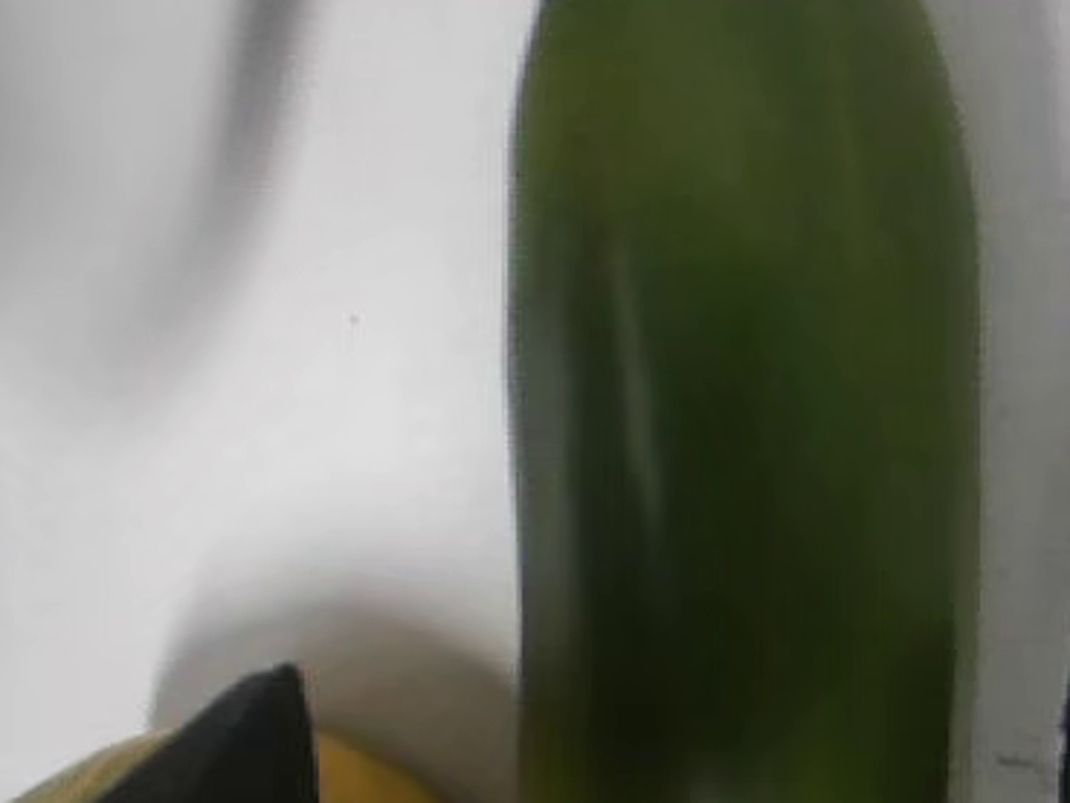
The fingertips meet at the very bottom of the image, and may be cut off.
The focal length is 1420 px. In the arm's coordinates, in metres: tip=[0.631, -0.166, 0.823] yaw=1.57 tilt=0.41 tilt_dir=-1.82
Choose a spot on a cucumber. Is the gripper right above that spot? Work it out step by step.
Cucumber: pixel (749, 491)
Spot straight below the gripper: (683, 764)
Error right in the picture ≈ 0.006 m
Error up in the picture ≈ 0.026 m
Picture right, in the arm's axes = (cos(yaw), sin(yaw)) = (cos(1.57), sin(1.57)) = (0.001, 1.000)
Picture up, in the arm's axes = (-sin(yaw), cos(yaw)) = (-1.000, 0.001)
Move = error right × picture right + error up × picture up = 0.006 × (0.001, 1.000) + 0.026 × (-1.000, 0.001) = (-0.026, 0.006) m
New position = tip + move = (0.631, -0.166) + (-0.026, 0.006) = (0.605, -0.160) m
Distance to move = √((-0.026)² + 0.006²) = 0.027 m
Lined up (within 0.02 m)? 0.027 ≥ 0.02, so no
